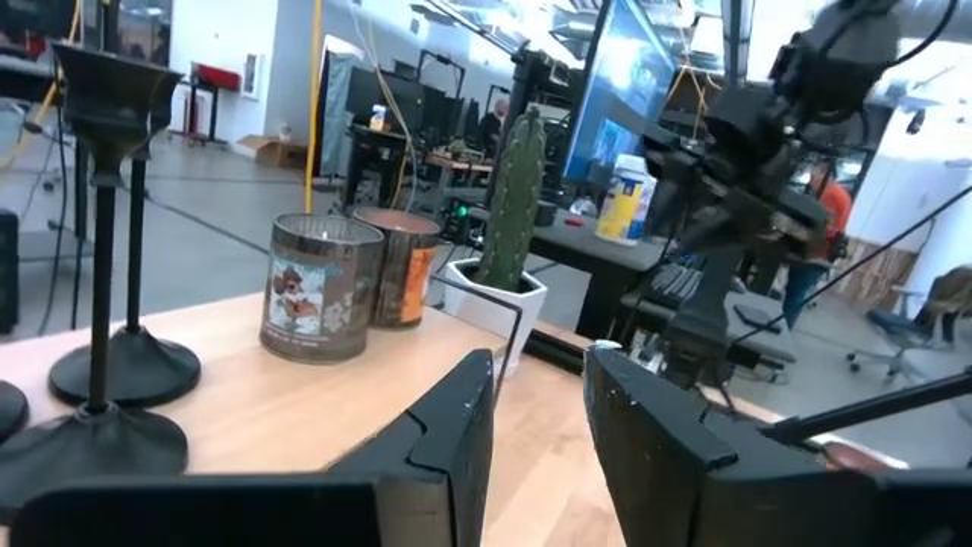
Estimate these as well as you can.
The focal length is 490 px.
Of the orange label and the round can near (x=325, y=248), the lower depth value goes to the round can.
